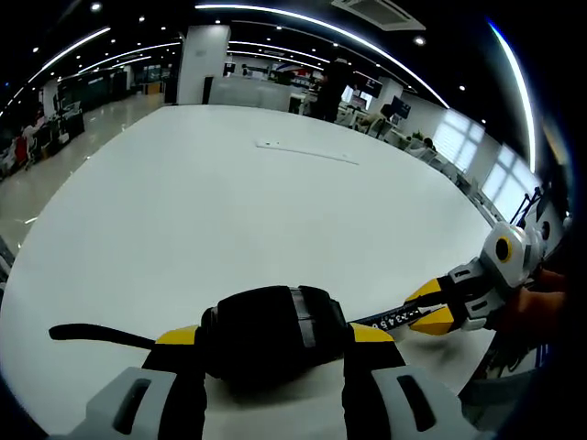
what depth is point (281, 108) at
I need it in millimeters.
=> About 1008 mm.
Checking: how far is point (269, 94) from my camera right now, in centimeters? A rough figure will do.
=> About 94 cm.
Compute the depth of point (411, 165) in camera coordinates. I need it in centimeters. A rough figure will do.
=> About 84 cm.
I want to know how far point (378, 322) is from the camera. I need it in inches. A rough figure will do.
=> About 6 in.
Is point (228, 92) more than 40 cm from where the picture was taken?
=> Yep.
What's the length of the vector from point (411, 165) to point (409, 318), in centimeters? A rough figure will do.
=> About 100 cm.
